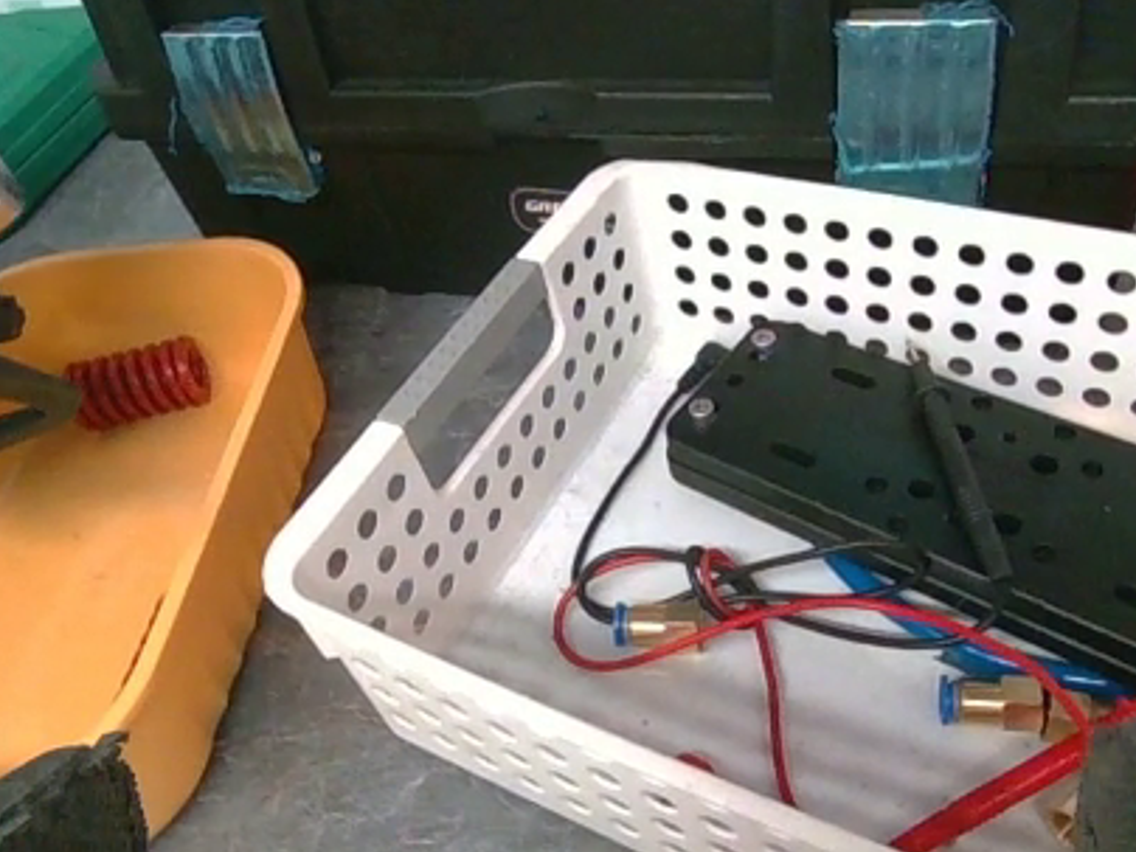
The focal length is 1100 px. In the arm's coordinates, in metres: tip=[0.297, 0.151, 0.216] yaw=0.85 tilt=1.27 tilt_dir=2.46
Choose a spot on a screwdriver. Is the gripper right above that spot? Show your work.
Screwdriver: at (954, 819)
Where the gripper would land: below the picture
Error right in the picture ≈ 0.068 m
Error up in the picture ≈ 0.083 m
Picture right, in the arm's axes = (cos(yaw), sin(yaw)) = (cos(0.85), sin(0.85)) = (0.660, 0.751)
Picture up, in the arm's axes = (-sin(yaw), cos(yaw)) = (-0.751, 0.660)
Move = error right × picture right + error up × picture up = 0.068 × (0.660, 0.751) + 0.083 × (-0.751, 0.660) = (-0.017, 0.106) m
Target = tip + move = (0.297, 0.151) + (-0.017, 0.106) = (0.280, 0.257) m
Length of the move = √((-0.017)² + 0.106²) = 0.107 m
Lined up (within 0.02 m)? 0.107 ≥ 0.02, so no
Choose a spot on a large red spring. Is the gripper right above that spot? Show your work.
Large red spring: at (136, 383)
Where the gripper would land: below the picture
Error right in the picture ≈ -0.206 m
Error up in the picture ≈ 0.274 m
Picture right, in the arm's axes = (cos(yaw), sin(yaw)) = (cos(0.85), sin(0.85)) = (0.660, 0.751)
Picture up, in the arm's axes = (-sin(yaw), cos(yaw)) = (-0.751, 0.660)
Move = error right × picture right + error up × picture up = -0.206 × (0.660, 0.751) + 0.274 × (-0.751, 0.660) = (-0.342, 0.026) m
Target = tip + move = (0.297, 0.151) + (-0.342, 0.026) = (-0.045, 0.177) m
Length of the move = √((-0.342)² + 0.026²) = 0.343 m
Lined up (within 0.02 m)? 0.343 ≥ 0.02, so no
